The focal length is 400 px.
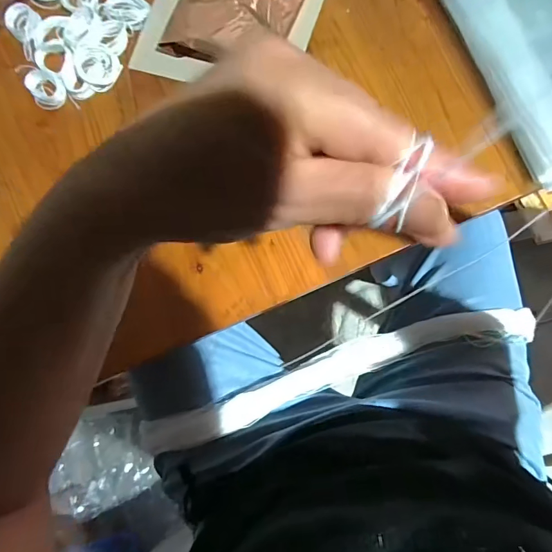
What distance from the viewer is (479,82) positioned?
335 mm

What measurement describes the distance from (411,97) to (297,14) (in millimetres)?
133

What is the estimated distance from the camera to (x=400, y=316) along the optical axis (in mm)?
557

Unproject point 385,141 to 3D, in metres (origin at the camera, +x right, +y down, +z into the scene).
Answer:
(0.034, -0.042, 0.125)

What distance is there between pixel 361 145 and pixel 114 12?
38.0 cm

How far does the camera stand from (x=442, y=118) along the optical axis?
34.2cm

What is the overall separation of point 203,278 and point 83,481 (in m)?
1.049

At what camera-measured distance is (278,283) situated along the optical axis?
0.340 meters

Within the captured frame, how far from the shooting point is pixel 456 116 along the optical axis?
33.9 cm

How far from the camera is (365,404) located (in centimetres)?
42.6

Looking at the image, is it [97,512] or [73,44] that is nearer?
[73,44]

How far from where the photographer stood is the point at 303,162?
0.418 feet

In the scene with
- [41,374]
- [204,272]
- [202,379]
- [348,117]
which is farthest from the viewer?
[202,379]

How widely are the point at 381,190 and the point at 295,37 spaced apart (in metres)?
0.301

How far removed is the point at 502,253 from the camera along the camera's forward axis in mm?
525

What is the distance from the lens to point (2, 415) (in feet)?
0.621

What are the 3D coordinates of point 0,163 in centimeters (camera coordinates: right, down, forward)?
(-26.7, -10.9, 38.3)

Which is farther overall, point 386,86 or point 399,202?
point 386,86

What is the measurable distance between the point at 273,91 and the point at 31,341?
15.4cm

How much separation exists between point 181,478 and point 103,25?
0.464 meters

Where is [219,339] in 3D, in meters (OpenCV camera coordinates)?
(-0.064, 0.071, 0.445)

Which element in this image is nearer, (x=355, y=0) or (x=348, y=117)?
(x=348, y=117)

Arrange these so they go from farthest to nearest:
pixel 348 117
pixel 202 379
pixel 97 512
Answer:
pixel 97 512 → pixel 202 379 → pixel 348 117
